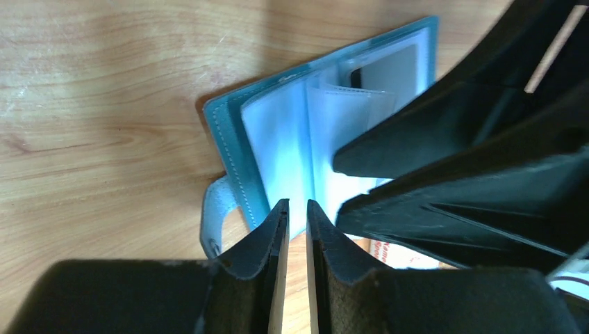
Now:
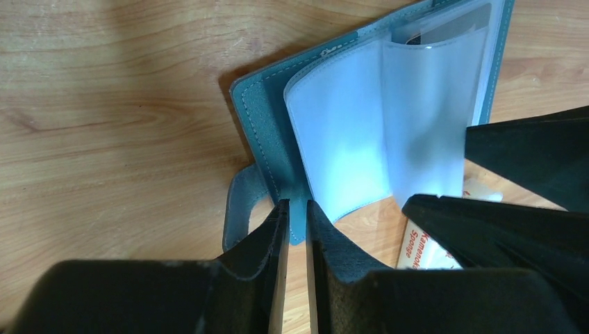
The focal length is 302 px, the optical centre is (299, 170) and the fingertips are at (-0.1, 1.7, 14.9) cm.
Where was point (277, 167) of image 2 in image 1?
[244, 178]
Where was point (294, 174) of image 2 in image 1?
[257, 186]
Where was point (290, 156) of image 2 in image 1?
[253, 171]
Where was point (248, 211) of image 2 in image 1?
[220, 222]
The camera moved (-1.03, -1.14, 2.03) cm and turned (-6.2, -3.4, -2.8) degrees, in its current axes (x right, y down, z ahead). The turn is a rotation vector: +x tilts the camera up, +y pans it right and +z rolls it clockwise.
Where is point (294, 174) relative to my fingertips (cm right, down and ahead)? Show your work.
Same point in image 1: (257, 186)
Lens distortion: small
With the camera's turn undone = (257, 186) rotated by (6.2, 3.4, 2.8) degrees = (275, 152)
Shift in y = 152 - 174 = -22 px
Pixels from centre = 152 - 170 = -18 px
Depth = (focal length · move down - pixels from centre · move ahead) / shift = (302 · (-1.14) - (-18) · 2.03) / (-22) = (-344.28 - (-36.54)) / (-22) = -307.74 / (-22) = 14.0 cm
Right of the camera = (x - centre x) · depth / focal length = (294 - 299) · 14.0 / 302 = -0.2 cm
Down from the camera = (y - centre y) · depth / focal length = (174 - 170) · 14.0 / 302 = 0.2 cm
Offset = (right, down, depth) - fingertips = (-0.2, 0.2, 14.0) - (-0.1, 1.7, 14.9) = (-0.1, -1.5, -0.9) cm
Would the fingertips close on that exact spot? maybe
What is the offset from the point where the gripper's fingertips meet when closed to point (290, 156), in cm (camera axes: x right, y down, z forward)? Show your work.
Same point in image 1: (253, 171)
Lens distortion: small
With the camera's turn undone = (253, 171) rotated by (6.2, 3.4, 2.8) degrees = (272, 137)
Shift in y = 137 - 156 = -19 px
Pixels from centre = 137 - 170 = -33 px
Depth = (focal length · move down - pixels from centre · move ahead) / shift = (302 · (-1.14) - (-33) · 2.03) / (-19) = (-344.28 - (-66.99)) / (-19) = -277.29 / (-19) = 14.6 cm
Right of the camera = (x - centre x) · depth / focal length = (290 - 299) · 14.6 / 302 = -0.4 cm
Down from the camera = (y - centre y) · depth / focal length = (156 - 170) · 14.6 / 302 = -0.7 cm
Offset = (right, down, depth) - fingertips = (-0.4, -0.7, 14.6) - (-0.1, 1.7, 14.9) = (-0.3, -2.4, -0.3) cm
Would the fingertips close on that exact spot? no
